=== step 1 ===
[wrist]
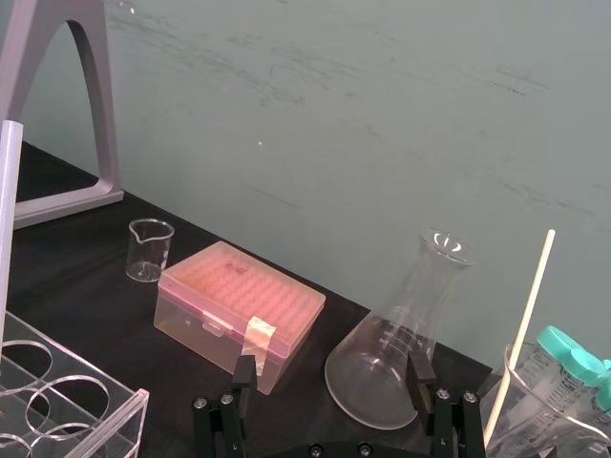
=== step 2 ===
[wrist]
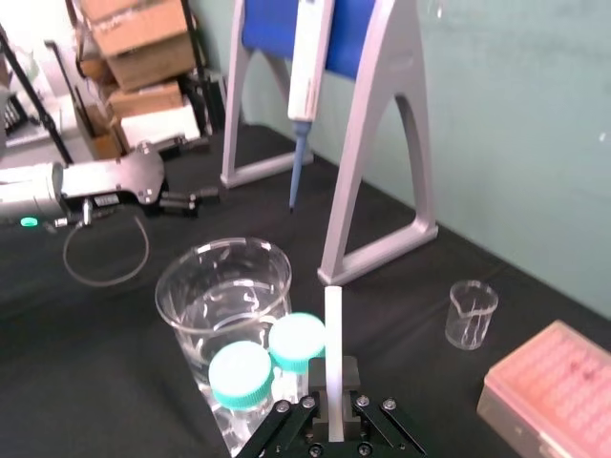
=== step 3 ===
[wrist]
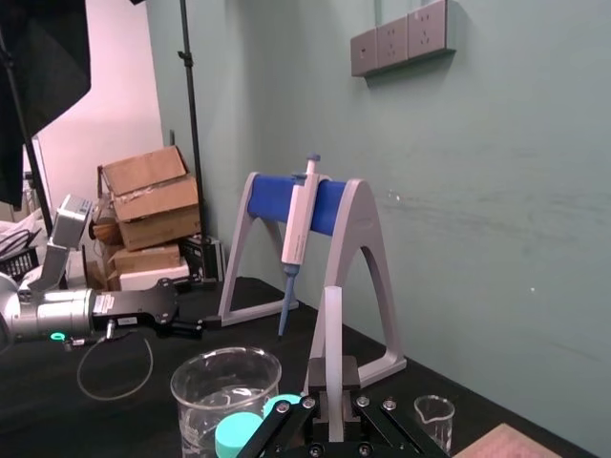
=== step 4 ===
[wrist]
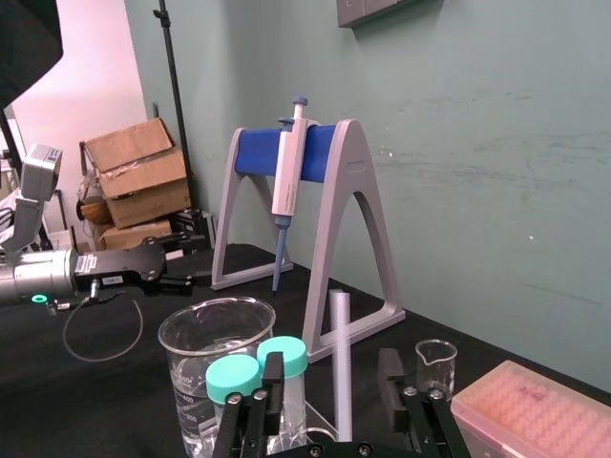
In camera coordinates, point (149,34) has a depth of two hundred five centimetres.
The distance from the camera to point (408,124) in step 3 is eighty-one centimetres.
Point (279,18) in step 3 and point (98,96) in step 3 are one hundred sixty-nine centimetres apart.
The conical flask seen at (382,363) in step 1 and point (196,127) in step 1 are sixty centimetres apart.
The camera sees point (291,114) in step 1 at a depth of sixty-five centimetres.
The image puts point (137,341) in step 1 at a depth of twenty-nine centimetres.
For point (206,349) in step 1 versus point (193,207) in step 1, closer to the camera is point (206,349) in step 1.
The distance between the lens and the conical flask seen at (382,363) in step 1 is twenty-eight centimetres.
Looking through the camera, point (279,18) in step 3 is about one hundred fifteen centimetres away.
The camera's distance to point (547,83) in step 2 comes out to fifty-five centimetres.
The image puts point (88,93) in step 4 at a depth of two hundred twenty-seven centimetres.
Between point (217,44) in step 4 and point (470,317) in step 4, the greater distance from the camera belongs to point (217,44) in step 4.
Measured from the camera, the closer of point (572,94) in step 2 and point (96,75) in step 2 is point (572,94) in step 2.
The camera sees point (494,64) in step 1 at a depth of fifty-three centimetres.
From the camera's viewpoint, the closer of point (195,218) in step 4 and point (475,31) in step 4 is point (475,31) in step 4.
